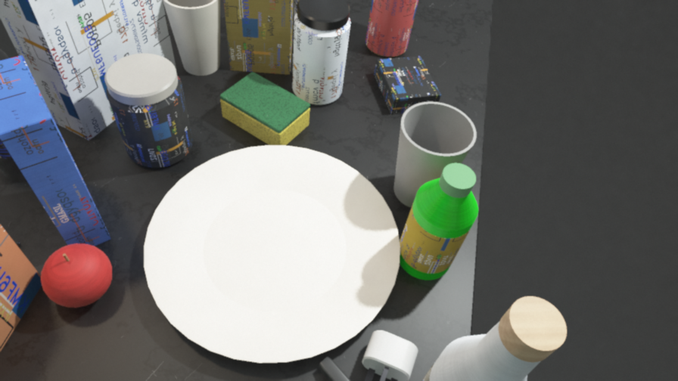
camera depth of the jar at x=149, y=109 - 0.52 m
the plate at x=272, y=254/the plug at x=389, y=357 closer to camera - The plug
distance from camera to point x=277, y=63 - 0.70 m
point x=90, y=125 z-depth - 0.60 m
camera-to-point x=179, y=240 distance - 0.52 m
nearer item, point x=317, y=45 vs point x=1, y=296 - Point x=1, y=296
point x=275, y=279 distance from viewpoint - 0.51 m
